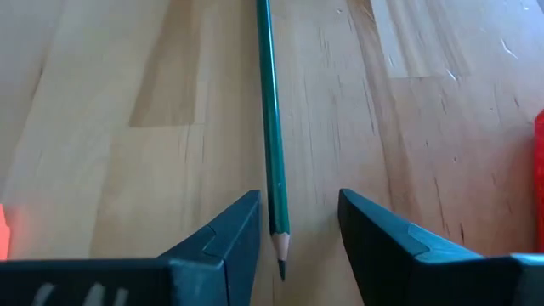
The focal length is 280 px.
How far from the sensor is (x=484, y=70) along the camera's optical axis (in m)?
0.128

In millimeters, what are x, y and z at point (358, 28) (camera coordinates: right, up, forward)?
(41, 64, 141)

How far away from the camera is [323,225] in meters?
0.106

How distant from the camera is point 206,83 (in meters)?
0.132

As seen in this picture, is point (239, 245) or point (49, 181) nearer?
point (239, 245)

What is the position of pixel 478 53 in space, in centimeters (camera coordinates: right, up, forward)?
(9.7, 4.9, 13.2)

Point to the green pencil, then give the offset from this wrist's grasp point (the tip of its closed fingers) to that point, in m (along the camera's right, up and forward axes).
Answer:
[272, 153], offset (-0.013, 0.018, 0.004)

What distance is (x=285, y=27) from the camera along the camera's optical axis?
0.143 m

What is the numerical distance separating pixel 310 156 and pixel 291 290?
5.2 cm

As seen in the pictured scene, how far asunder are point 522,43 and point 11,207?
24.3 cm

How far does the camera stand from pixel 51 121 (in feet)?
0.420

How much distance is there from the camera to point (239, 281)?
0.069 metres

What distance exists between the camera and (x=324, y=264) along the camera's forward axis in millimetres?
101

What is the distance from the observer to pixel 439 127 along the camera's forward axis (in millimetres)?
119

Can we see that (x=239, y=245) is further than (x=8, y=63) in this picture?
No

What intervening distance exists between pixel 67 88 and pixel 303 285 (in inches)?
5.62

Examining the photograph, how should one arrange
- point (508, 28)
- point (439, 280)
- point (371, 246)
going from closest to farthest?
point (439, 280) → point (371, 246) → point (508, 28)
